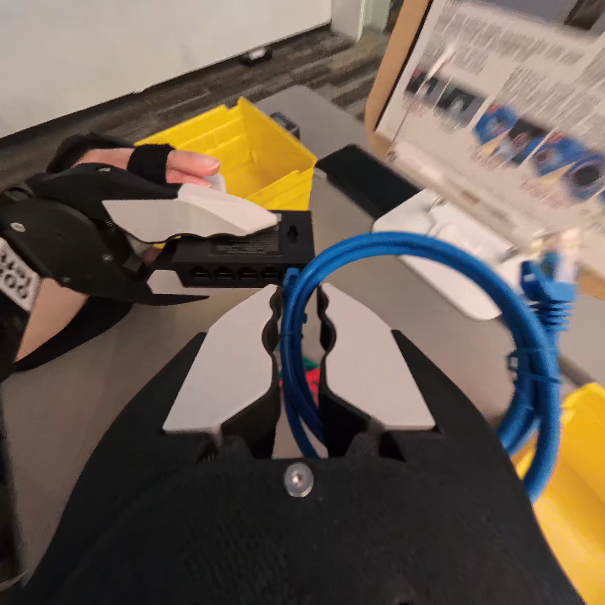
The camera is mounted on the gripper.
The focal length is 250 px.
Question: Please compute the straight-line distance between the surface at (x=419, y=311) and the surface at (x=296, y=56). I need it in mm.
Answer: Around 3108 mm, point to point.

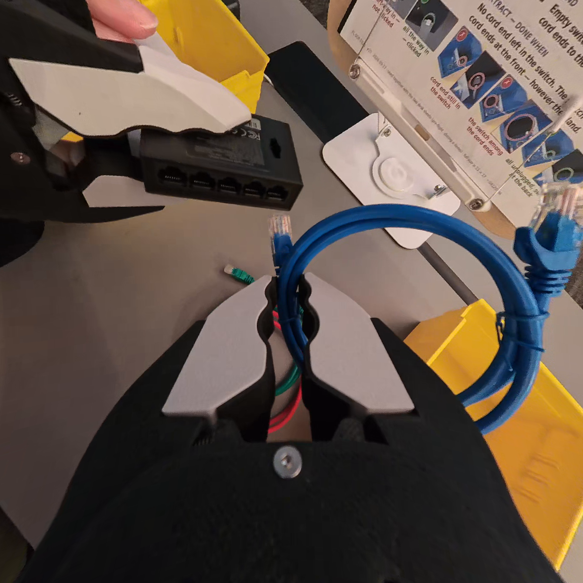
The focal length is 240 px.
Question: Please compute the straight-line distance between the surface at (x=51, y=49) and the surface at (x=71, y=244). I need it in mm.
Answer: Around 291 mm, point to point.

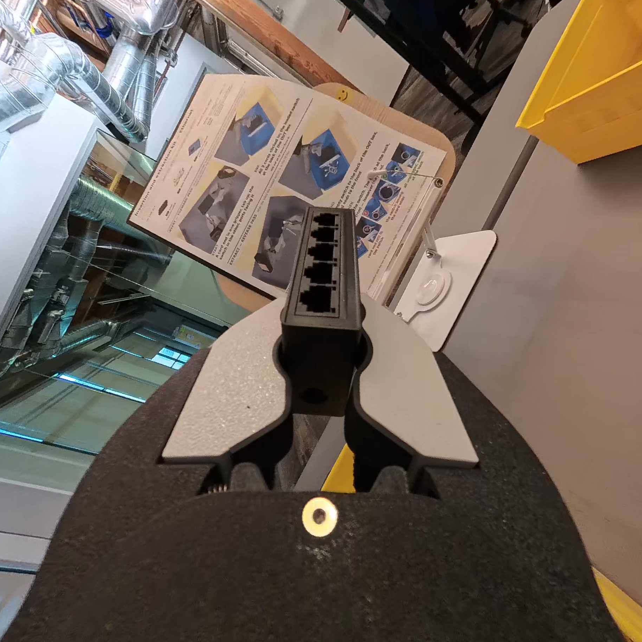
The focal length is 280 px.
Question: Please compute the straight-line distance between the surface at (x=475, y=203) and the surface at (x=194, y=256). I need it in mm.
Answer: Around 490 mm, point to point.

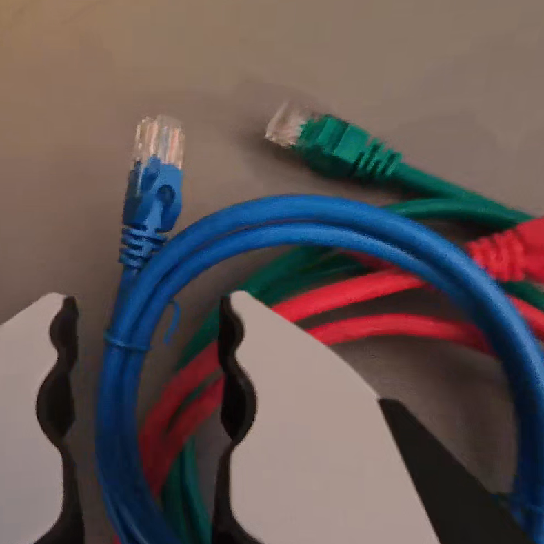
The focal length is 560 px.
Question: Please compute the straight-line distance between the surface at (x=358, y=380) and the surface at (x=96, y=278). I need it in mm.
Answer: Around 117 mm, point to point.

